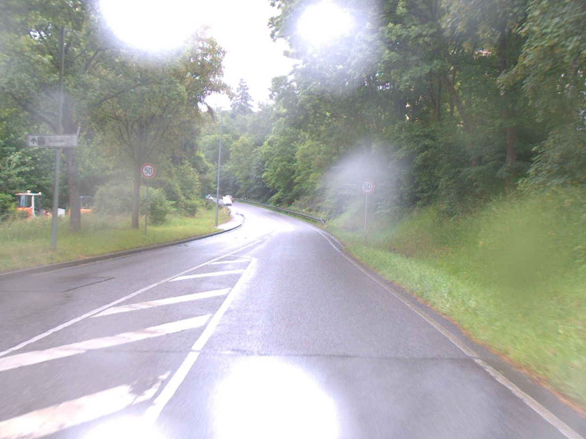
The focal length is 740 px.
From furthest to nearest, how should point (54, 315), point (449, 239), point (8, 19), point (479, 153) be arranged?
1. point (479, 153)
2. point (449, 239)
3. point (8, 19)
4. point (54, 315)

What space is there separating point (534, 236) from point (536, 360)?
1196 cm

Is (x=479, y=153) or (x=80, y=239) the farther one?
(x=479, y=153)

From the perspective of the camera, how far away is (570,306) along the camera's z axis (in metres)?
9.85

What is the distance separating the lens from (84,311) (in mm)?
10885

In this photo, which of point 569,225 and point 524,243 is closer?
point 569,225

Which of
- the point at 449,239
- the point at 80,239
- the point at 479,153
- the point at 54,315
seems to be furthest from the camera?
the point at 479,153

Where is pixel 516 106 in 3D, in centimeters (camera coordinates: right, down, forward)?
(853, -411, 2805)

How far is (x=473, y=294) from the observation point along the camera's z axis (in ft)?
38.6

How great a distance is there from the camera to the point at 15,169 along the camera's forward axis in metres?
56.7

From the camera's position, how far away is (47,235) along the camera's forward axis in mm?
25696

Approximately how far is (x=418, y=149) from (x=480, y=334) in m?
33.8

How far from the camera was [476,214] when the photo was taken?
2670 centimetres

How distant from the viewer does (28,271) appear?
645 inches

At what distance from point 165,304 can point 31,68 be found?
14862 millimetres

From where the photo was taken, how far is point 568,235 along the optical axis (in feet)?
52.3

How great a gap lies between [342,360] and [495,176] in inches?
887

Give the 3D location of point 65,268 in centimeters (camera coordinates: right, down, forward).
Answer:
(-558, 114, 1830)

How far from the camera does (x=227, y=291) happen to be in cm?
1356

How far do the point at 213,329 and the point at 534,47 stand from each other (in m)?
9.21

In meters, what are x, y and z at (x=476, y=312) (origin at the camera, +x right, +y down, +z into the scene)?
(2.53, 1.22, 10.14)

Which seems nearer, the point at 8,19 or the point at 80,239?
the point at 8,19

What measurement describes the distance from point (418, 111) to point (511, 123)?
86.6ft
